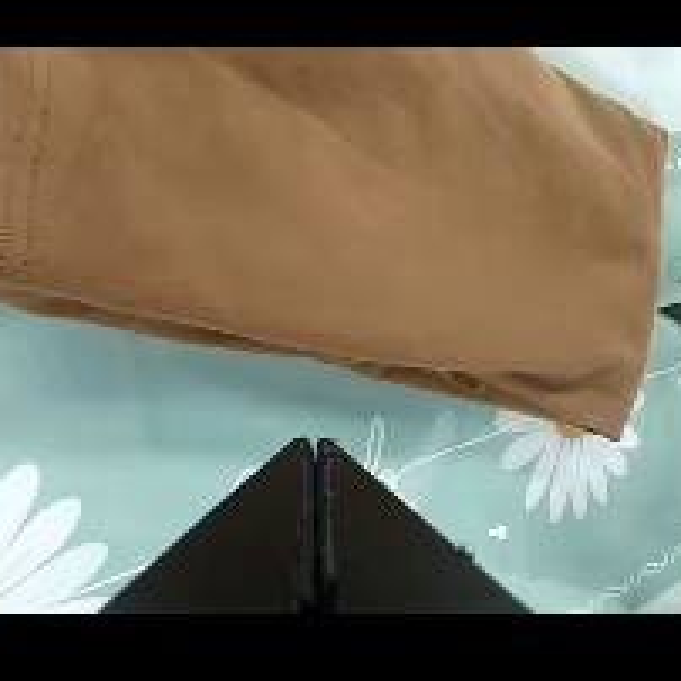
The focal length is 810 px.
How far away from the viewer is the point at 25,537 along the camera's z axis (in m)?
0.259

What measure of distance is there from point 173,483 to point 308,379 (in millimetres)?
68

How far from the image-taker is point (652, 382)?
457 mm

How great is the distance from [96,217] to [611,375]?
26.6cm

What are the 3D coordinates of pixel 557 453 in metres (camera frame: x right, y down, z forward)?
(0.110, 0.057, 0.413)

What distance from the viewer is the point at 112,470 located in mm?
276

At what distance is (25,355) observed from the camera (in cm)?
25.8

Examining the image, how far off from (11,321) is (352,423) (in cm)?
14.2

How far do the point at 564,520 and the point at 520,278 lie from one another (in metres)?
0.135

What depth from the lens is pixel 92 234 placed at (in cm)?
26.3

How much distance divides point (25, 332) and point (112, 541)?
78 millimetres

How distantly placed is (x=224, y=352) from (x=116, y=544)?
0.078 metres

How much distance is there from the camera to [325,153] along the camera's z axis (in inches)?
12.39

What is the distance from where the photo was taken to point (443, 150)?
34.8cm

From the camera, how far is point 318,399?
1.068 feet

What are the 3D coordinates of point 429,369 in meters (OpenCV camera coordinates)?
(0.038, 0.012, 0.343)

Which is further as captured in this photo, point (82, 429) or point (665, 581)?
point (665, 581)

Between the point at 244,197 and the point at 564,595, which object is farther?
the point at 564,595

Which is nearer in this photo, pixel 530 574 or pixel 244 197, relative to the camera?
pixel 244 197

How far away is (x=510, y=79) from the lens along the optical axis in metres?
0.366

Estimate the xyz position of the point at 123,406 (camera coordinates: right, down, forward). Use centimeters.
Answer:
(-7.5, 2.3, 27.8)
